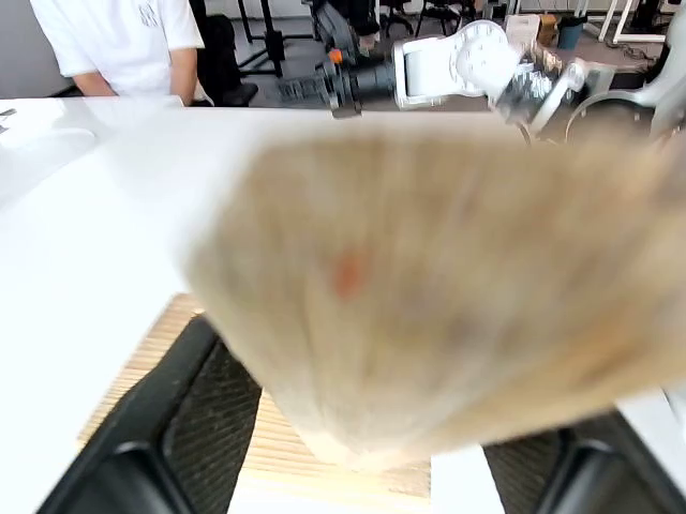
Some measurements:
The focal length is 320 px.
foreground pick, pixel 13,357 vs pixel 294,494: Pixel 294,494
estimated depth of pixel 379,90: 364 millimeters
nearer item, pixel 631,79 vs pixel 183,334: Pixel 183,334
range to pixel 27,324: 318 millimeters
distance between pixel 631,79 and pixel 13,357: 608 millimeters
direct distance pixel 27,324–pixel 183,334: 382 millimeters
